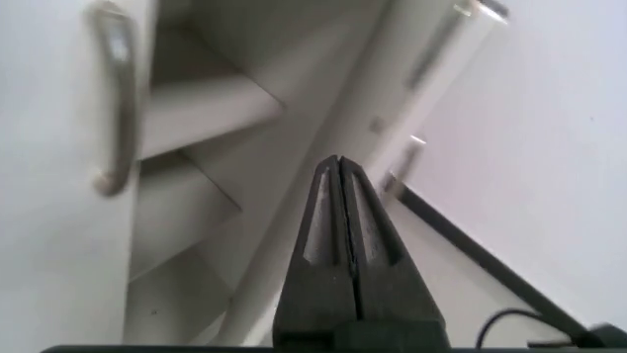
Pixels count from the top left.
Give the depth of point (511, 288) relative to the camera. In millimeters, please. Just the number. 955
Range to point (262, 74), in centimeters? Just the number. 40.1
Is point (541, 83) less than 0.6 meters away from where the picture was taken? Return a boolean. false
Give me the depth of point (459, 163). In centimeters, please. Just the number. 92.0
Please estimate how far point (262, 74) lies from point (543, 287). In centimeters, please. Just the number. 100.8
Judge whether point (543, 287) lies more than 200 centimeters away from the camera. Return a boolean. false
